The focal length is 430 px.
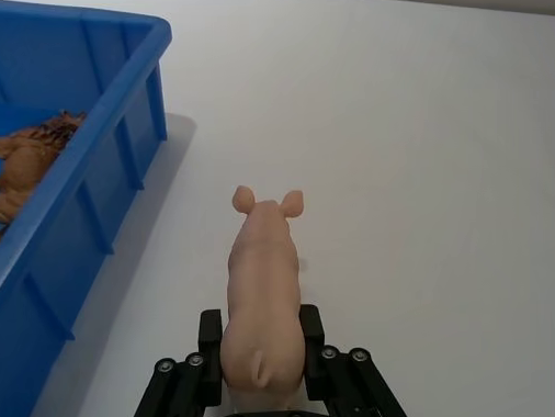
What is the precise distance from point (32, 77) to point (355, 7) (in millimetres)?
295

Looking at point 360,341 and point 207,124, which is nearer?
point 360,341

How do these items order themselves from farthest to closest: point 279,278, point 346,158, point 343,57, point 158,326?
point 343,57
point 346,158
point 158,326
point 279,278

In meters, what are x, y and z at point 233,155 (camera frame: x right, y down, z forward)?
(-0.029, -0.034, 0.277)

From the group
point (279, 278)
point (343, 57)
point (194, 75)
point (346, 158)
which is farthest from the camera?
point (343, 57)

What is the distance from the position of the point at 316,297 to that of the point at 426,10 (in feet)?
1.080

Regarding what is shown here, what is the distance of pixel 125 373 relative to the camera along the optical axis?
0.583 feet

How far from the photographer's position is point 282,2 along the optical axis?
41.7 cm

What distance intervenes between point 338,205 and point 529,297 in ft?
0.349

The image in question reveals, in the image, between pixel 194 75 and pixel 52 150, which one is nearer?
pixel 52 150

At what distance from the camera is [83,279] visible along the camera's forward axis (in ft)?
0.628

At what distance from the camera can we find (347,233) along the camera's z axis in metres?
0.241

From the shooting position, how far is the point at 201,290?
0.682ft

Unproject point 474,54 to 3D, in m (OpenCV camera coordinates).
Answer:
(0.165, -0.130, 0.375)

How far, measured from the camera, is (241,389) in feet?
0.472

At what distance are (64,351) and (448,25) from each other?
1.311ft

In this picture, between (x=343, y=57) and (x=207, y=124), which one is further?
(x=343, y=57)

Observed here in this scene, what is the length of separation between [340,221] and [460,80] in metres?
0.184

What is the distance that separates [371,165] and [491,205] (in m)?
0.074

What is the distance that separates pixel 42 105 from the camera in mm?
284

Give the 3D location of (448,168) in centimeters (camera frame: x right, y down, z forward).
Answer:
(10.8, -2.5, 28.3)

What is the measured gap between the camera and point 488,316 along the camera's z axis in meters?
0.213

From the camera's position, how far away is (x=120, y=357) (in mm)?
182
